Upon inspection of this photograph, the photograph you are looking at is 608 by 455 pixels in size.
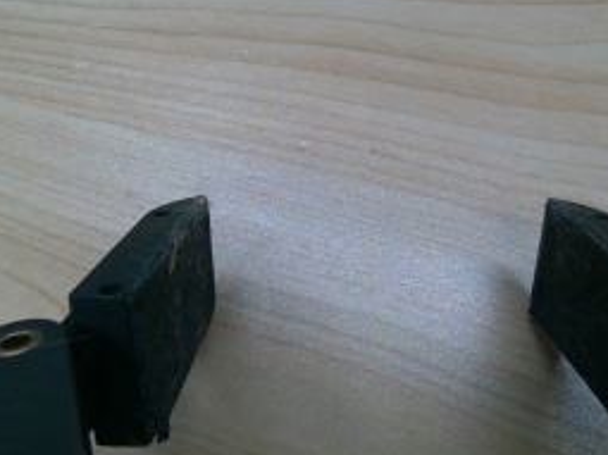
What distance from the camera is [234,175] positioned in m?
0.121

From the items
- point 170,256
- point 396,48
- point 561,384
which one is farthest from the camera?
point 396,48

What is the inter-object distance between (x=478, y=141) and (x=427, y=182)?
0.058 ft

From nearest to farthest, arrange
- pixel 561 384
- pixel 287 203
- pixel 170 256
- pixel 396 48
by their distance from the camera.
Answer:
pixel 170 256, pixel 561 384, pixel 287 203, pixel 396 48

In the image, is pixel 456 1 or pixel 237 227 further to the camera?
pixel 456 1

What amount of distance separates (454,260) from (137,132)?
81 millimetres

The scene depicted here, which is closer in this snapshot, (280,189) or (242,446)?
(242,446)

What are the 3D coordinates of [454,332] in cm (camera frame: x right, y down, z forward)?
(3.0, 2.1, 10.2)

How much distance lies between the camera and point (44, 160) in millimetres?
125

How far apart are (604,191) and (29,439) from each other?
119 mm

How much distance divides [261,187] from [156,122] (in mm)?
33

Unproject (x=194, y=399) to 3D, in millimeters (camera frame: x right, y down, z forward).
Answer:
(-20, 32, 98)

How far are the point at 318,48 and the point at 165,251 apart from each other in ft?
0.282

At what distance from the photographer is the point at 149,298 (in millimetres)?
68

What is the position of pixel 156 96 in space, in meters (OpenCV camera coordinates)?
(-0.037, -0.033, 0.133)

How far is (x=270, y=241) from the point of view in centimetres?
11.3

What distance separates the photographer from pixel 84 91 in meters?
0.135

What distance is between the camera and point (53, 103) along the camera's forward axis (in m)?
0.133

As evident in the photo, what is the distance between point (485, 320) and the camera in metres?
0.103

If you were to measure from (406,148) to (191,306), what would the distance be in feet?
0.216

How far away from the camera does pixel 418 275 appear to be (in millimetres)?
108

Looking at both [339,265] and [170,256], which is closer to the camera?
[170,256]

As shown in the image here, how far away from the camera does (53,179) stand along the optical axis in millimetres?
122
